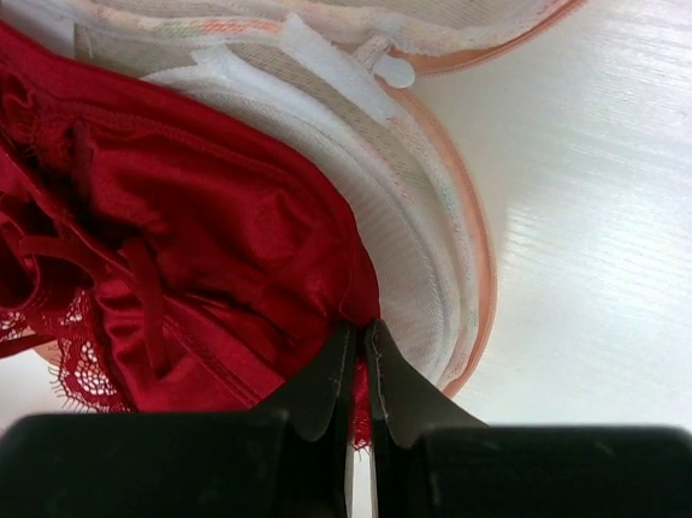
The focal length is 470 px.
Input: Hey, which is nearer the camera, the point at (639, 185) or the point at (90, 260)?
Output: The point at (639, 185)
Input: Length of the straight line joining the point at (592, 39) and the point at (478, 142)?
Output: 39 mm
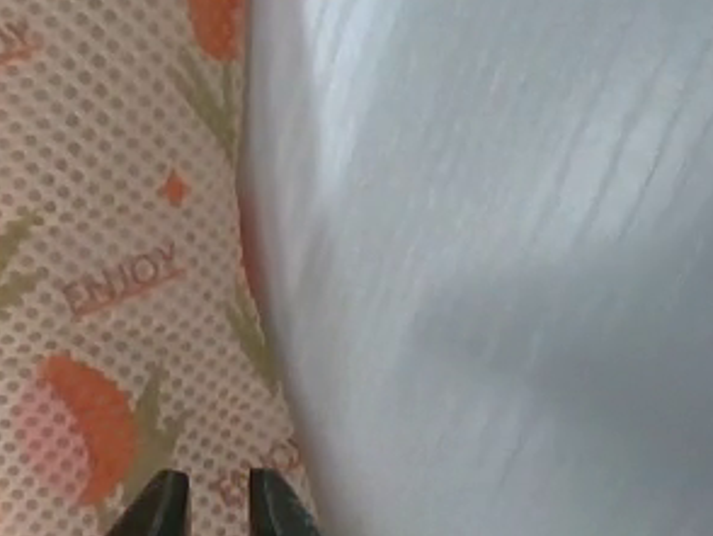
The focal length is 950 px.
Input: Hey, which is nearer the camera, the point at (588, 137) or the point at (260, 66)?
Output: The point at (588, 137)
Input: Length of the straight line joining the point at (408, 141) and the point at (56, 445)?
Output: 84 mm
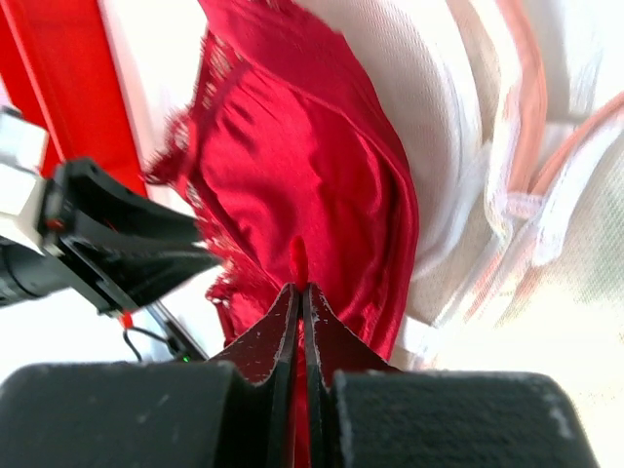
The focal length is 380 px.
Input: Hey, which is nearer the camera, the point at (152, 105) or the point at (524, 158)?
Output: The point at (524, 158)
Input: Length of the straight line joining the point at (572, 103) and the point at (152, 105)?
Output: 349 mm
